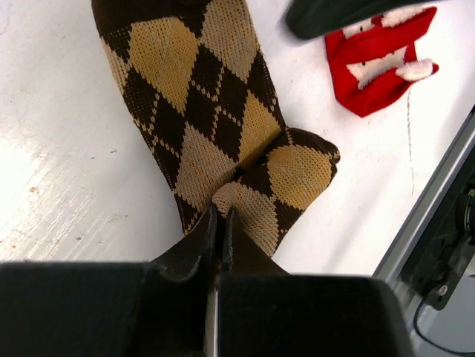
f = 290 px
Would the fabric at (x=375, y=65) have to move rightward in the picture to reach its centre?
No
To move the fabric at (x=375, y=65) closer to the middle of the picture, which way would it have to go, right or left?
Left
